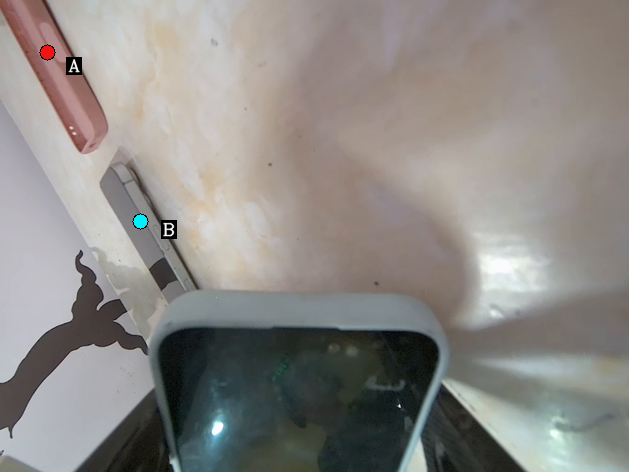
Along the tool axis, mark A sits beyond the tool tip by 174 mm.
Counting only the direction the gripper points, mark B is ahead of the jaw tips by 133 mm.
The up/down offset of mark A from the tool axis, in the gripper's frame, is 87 mm up.
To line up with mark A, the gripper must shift left.
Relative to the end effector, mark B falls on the left.
